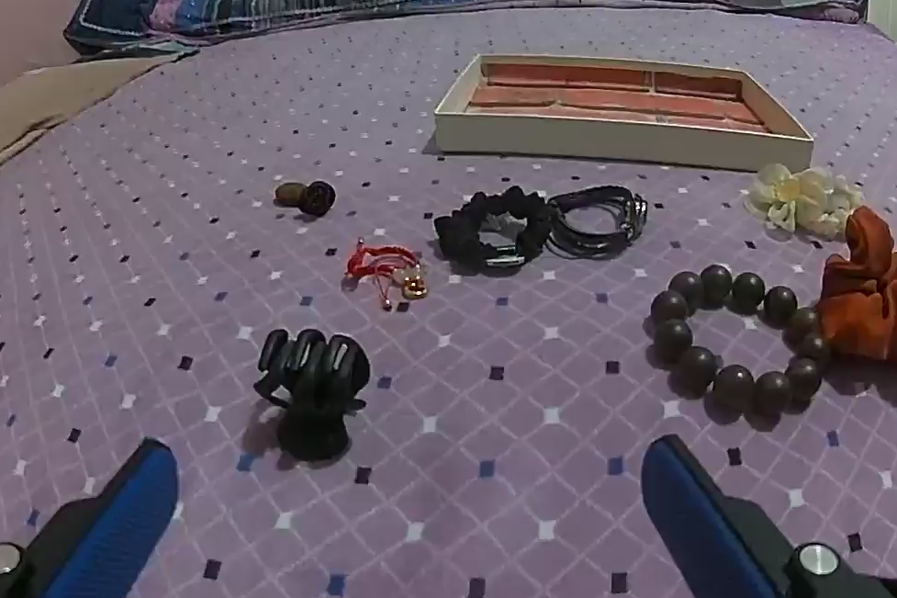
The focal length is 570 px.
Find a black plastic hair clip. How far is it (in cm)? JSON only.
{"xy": [312, 389], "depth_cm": 22.3}
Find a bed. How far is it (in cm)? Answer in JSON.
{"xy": [405, 590], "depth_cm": 18.5}
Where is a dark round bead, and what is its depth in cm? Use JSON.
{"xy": [308, 197], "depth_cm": 39.0}
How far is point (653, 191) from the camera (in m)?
0.385
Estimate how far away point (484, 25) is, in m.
1.022
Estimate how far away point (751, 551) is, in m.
0.065
